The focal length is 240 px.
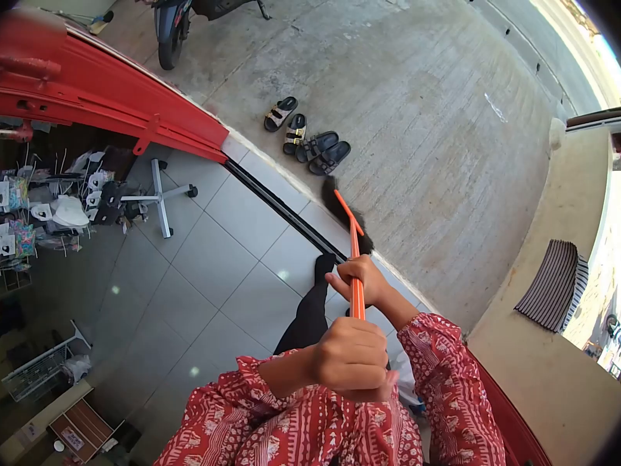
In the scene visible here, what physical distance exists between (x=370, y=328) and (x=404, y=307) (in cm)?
17.9

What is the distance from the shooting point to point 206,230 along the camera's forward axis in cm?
117.2

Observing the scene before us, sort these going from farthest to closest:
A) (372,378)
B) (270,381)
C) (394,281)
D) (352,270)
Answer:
1. (394,281)
2. (352,270)
3. (270,381)
4. (372,378)

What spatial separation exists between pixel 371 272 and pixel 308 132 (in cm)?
98.5

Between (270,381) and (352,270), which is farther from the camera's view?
(352,270)

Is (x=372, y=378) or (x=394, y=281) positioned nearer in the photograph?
(x=372, y=378)

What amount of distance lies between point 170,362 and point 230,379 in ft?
5.309

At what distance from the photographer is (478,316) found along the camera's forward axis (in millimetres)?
1192

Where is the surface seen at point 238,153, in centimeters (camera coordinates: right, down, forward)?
(-35.2, -39.7, 111.0)

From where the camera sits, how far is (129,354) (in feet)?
4.588

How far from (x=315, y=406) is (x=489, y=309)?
1.515 meters

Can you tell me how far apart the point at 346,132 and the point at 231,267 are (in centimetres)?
93.0

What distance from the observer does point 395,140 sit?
1177 mm

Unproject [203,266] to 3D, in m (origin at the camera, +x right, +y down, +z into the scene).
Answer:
(-0.576, 0.180, 1.195)

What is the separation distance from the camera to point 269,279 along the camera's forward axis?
1171 millimetres

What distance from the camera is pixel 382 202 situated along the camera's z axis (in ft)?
3.910

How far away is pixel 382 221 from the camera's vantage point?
47.21 inches

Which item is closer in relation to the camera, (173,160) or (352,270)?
(352,270)

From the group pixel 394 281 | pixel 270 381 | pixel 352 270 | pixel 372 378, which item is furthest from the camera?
pixel 394 281

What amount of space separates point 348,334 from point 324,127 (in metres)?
1.181

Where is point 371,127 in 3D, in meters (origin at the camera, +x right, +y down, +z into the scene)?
(0.335, -0.568, 1.177)

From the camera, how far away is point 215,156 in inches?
40.99

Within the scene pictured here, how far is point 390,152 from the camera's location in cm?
118.3
